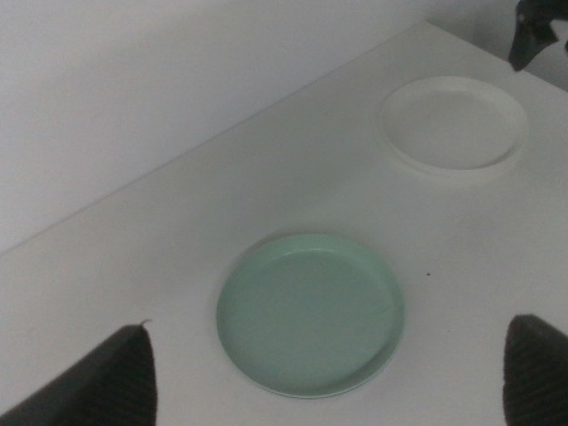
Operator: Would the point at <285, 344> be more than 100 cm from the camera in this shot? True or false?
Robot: false
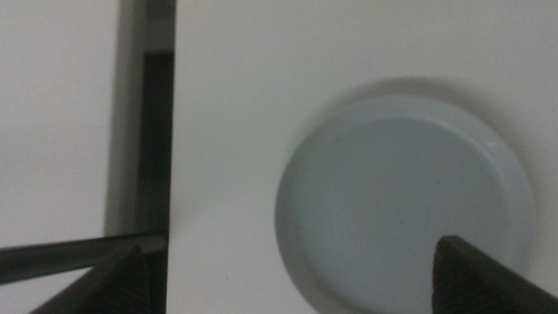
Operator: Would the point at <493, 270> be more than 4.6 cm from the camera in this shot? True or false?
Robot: true
